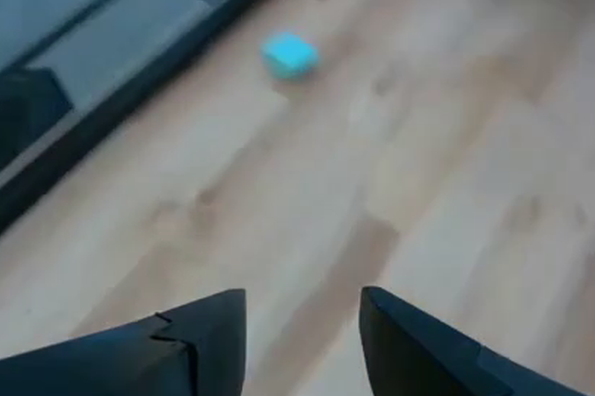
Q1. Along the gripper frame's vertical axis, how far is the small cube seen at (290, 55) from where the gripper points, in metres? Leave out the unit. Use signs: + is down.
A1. -0.057

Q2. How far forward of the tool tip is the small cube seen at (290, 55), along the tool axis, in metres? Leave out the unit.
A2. 0.293

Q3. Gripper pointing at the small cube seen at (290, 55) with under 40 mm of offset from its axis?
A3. No.

